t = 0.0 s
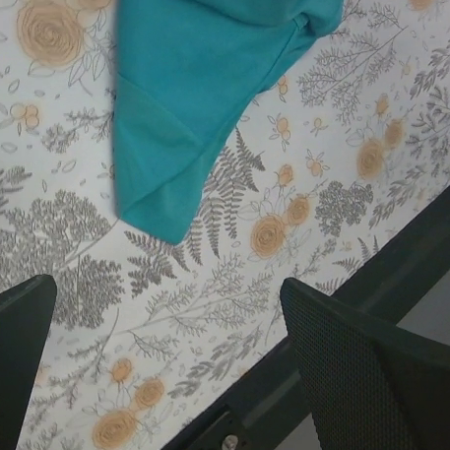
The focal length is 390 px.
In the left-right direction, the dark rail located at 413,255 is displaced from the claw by 30.4cm right.
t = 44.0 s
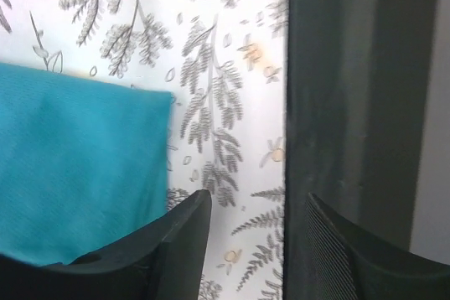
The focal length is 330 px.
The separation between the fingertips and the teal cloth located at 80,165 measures 7.3cm.
